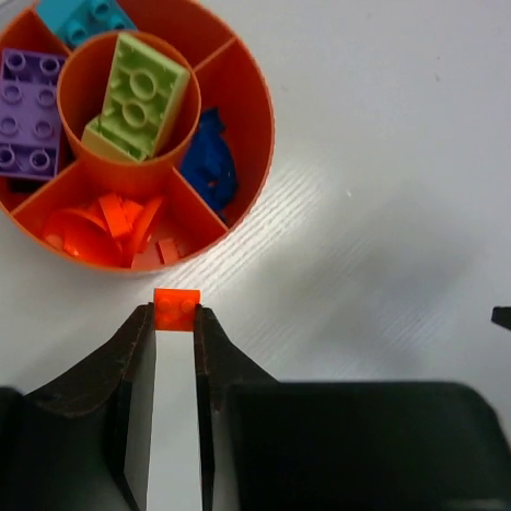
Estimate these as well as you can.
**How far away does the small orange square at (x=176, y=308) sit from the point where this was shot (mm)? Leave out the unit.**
144

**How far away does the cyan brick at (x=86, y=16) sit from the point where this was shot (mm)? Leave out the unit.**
202

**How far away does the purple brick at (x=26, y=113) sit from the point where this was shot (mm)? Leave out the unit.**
206

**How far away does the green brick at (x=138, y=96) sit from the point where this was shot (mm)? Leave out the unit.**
200

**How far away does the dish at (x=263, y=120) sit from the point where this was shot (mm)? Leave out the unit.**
232

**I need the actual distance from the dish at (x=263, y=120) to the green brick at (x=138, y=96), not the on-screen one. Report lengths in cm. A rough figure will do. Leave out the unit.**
7

